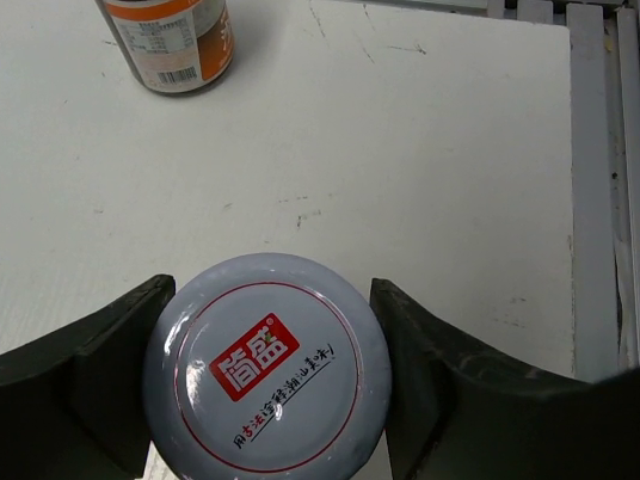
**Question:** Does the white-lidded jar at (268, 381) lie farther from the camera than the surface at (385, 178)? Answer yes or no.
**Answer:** no

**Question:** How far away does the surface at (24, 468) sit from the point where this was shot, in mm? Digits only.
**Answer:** 66

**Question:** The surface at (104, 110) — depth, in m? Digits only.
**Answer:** 0.254

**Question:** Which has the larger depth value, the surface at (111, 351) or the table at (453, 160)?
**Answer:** table at (453, 160)

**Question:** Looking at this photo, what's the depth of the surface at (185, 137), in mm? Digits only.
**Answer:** 247

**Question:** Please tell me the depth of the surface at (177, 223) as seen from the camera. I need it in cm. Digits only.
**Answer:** 22.9

